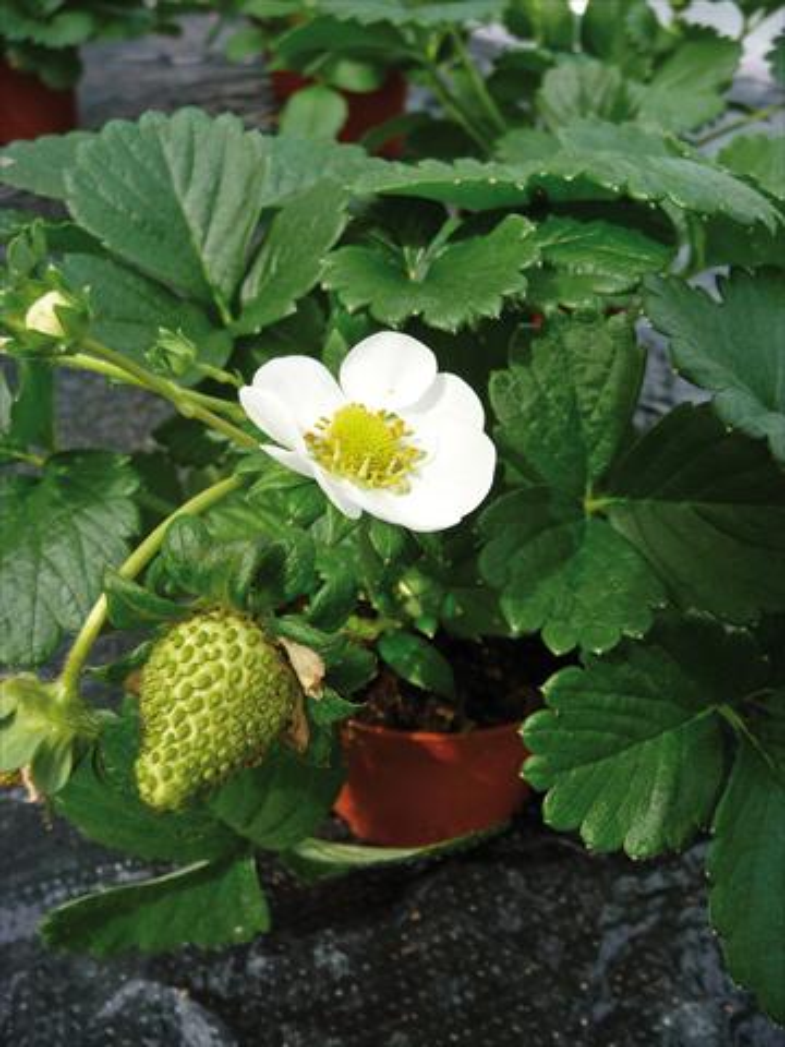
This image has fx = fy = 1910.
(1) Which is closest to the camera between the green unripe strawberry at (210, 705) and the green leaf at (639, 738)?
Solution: The green unripe strawberry is nearer.
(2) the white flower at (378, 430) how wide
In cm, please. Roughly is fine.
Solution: Somewhere near 3 centimetres.
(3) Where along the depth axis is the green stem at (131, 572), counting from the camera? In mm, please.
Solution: I'd estimate 254 millimetres.
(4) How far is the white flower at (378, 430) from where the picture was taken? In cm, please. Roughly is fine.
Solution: That's 25 centimetres.
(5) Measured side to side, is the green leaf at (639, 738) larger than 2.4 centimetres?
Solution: Yep.
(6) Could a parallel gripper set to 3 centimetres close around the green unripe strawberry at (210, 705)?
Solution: Yep.
